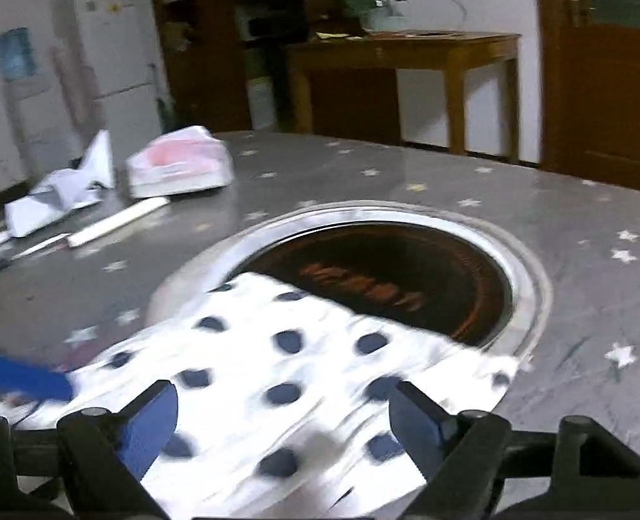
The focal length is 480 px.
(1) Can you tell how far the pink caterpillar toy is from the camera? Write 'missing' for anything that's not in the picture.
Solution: missing
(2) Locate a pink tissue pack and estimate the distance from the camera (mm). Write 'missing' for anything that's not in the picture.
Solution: (181, 164), 553 millimetres
